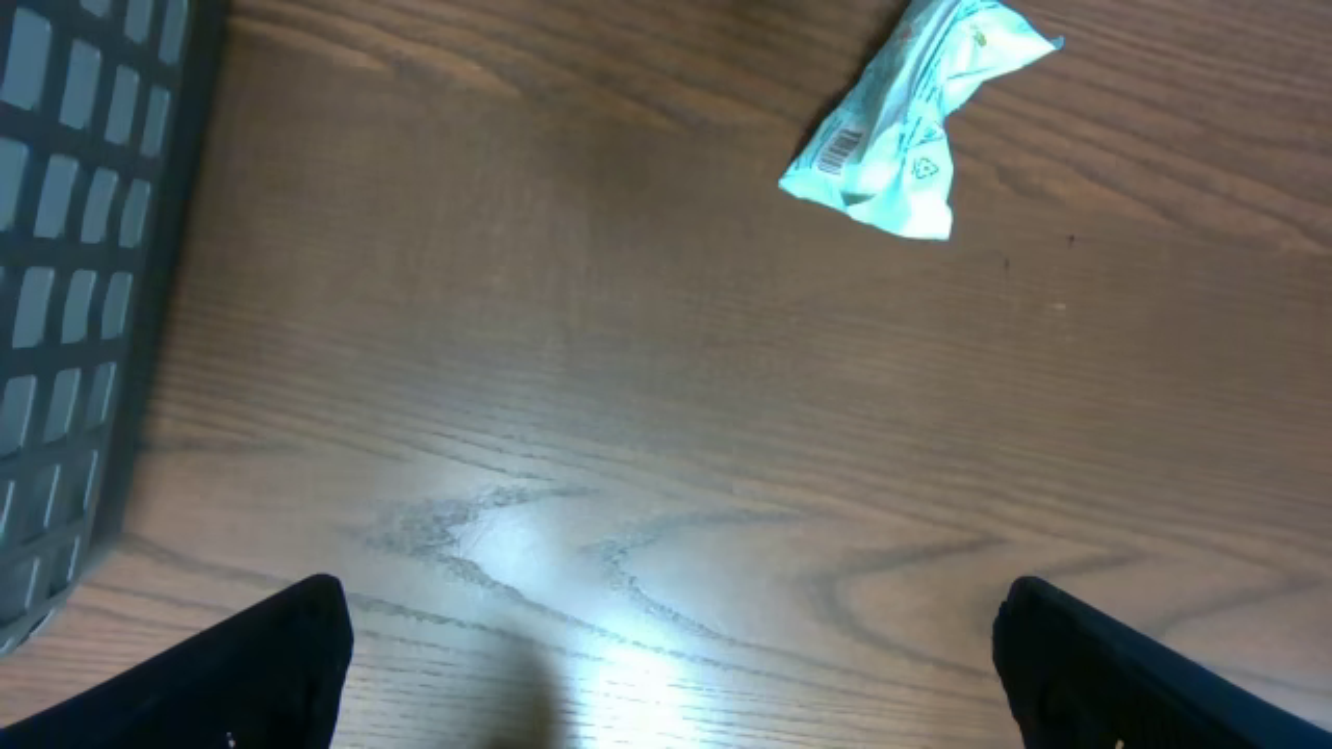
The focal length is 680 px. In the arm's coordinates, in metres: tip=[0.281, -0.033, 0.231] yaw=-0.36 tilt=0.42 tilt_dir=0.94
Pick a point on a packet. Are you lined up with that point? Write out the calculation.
Packet: pixel (871, 167)
Going straight down, the gripper lands at: (611, 418)
Gap right in the image ~ 0.110 m
Gap up in the image ~ 0.115 m
Image right, in the arm's axes = (cos(yaw), sin(yaw)) = (cos(-0.36), sin(-0.36)) = (0.936, -0.352)
Image up, in the arm's axes = (-sin(yaw), cos(yaw)) = (0.352, 0.936)
Move = gap right * image right + gap up * image up = 0.110 * (0.936, -0.352) + 0.115 * (0.352, 0.936) = (0.143, 0.069) m
New position = tip + move = (0.281, -0.033) + (0.143, 0.069) = (0.424, 0.036) m
Distance to move = sqrt(0.143**2 + 0.069**2) = 0.159 m
Lined up (within 0.02 m)? 0.159 >= 0.02, so no
